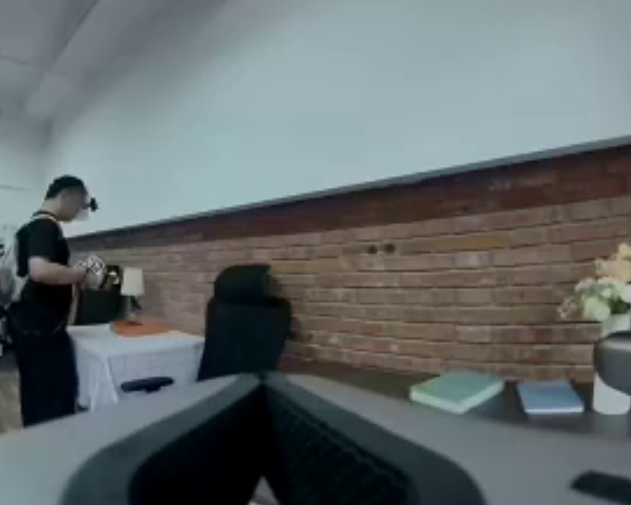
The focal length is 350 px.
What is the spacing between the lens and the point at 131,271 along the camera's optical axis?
2040 millimetres

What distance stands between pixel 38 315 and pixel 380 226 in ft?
4.896

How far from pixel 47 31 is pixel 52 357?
8.716 feet

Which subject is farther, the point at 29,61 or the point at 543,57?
the point at 29,61

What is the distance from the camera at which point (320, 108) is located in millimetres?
1265

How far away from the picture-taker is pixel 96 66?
260.3 centimetres

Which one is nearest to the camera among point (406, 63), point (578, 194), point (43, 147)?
point (578, 194)

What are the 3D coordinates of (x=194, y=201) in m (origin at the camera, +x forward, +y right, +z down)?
(1.684, -0.610, -0.256)

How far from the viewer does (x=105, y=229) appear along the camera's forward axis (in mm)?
2316

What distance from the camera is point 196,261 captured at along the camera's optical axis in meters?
1.873

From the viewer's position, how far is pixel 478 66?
36.93 inches

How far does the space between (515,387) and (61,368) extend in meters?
1.763

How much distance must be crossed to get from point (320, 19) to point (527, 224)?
3.591 feet

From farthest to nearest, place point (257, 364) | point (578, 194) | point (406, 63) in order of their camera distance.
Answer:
point (257, 364), point (406, 63), point (578, 194)

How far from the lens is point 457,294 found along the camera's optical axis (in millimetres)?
1120

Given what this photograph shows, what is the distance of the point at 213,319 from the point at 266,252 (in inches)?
15.85

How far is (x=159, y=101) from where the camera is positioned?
6.365ft

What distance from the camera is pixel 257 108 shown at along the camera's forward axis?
1.448 metres

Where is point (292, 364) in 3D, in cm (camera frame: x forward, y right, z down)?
(147.1, -9.2, 47.6)

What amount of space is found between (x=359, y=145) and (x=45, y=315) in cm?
149.7

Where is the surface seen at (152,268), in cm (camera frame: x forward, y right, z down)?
(213.7, -105.8, 12.3)

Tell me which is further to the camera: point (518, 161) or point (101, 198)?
point (101, 198)

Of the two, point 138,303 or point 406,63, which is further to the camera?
point 138,303
